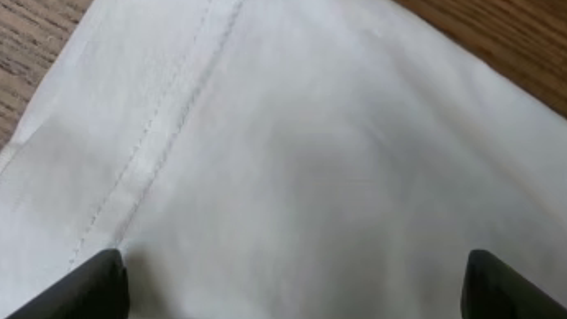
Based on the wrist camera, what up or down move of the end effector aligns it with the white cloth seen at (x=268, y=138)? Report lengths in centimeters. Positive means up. 1.2
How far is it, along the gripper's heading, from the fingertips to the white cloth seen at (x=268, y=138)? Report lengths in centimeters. 2.7
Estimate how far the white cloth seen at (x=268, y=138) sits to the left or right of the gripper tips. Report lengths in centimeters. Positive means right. -0.6
